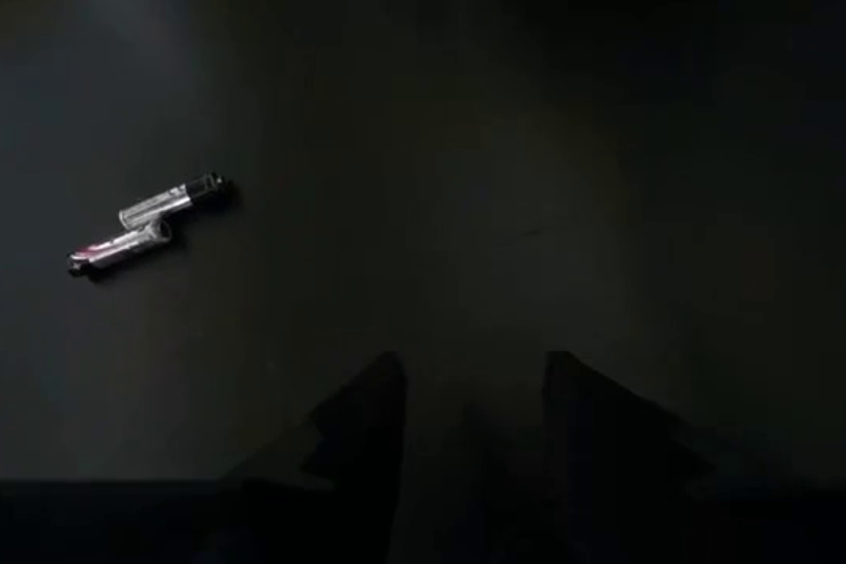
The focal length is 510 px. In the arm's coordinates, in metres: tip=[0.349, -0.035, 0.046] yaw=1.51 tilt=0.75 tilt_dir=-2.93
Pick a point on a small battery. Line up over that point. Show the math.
Small battery: pixel (185, 195)
Going straight down, the gripper lands at: (493, 403)
Offset right in the image ≈ -0.110 m
Offset up in the image ≈ 0.079 m
Image right, in the arm's axes = (cos(yaw), sin(yaw)) = (cos(1.51), sin(1.51)) = (0.061, 0.998)
Image up, in the arm's axes = (-sin(yaw), cos(yaw)) = (-0.998, 0.061)
Move = offset right · image right + offset up · image up = -0.110 · (0.061, 0.998) + 0.079 · (-0.998, 0.061) = (-0.086, -0.105) m
New position = tip + move = (0.349, -0.035) + (-0.086, -0.105) = (0.263, -0.140) m
Length of the move = √((-0.086)² + (-0.105)²) = 0.136 m
Lined up to begin with (within 0.02 m)? 0.136 ≥ 0.02, so no
